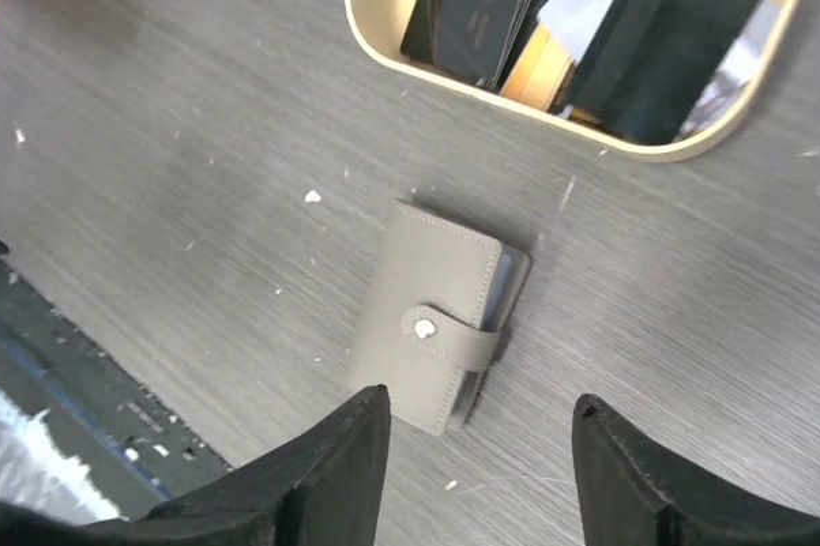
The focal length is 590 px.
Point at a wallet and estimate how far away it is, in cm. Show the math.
Position in the image: (451, 273)
Edges: (368, 297), (494, 349)
Apparent span = sqrt((494 - 368)**2 + (349 - 297)**2) = 136 px
Physical span ~ 7.1 cm
Distance from the camera = focal length * physical span / apparent span = 590 * 7.1 / 136 = 30.8 cm
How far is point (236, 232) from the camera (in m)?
0.370
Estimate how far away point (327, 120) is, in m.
0.333
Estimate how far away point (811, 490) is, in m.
0.259
